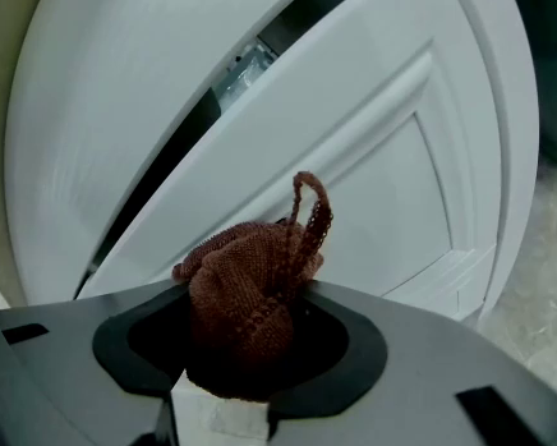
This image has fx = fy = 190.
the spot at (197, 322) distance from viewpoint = 0.083 metres.
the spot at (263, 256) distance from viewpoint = 0.089 metres.
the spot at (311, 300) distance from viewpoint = 0.082 metres.
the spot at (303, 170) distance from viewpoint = 0.074 metres.
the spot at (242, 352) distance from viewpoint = 0.079 metres.
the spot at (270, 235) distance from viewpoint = 0.093 metres.
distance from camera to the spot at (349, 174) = 0.079 metres.
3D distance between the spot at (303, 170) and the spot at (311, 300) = 0.053 metres.
